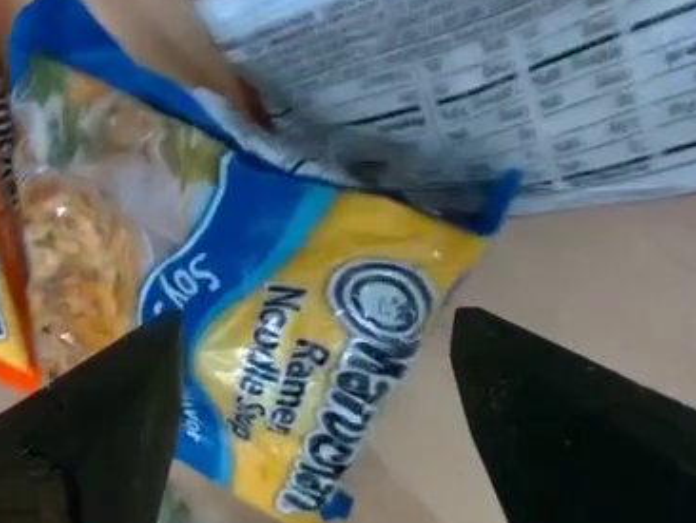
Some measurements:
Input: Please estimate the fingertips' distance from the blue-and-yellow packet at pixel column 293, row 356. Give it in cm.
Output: About 1.8 centimeters
